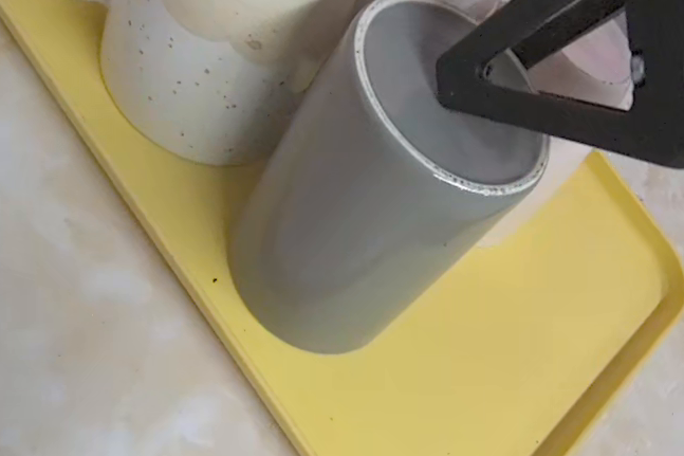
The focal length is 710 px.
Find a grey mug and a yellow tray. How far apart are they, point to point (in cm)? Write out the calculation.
Grey mug: pixel (388, 183), depth ≈ 21.8 cm
Yellow tray: pixel (430, 425), depth ≈ 30.7 cm
Offset in the image plane ≈ 8.9 cm
Depth offset = 30.7 - 21.8 = 8.9 cm
Straight-line distance = √(offset in the image plane² + depth offset²) = √(8.9² + 8.9²) = 12.6 cm
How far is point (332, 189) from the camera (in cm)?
23.3
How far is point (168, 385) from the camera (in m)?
0.265
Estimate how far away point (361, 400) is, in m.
0.296
